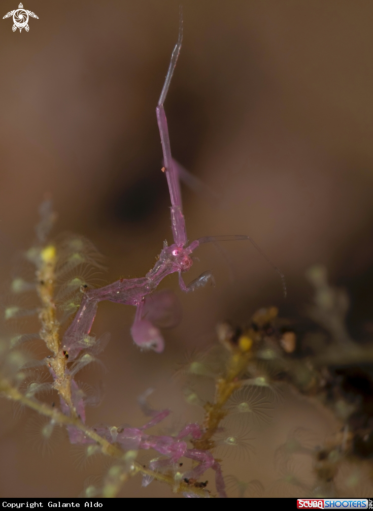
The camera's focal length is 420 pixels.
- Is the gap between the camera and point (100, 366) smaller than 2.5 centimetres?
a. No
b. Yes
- b. Yes
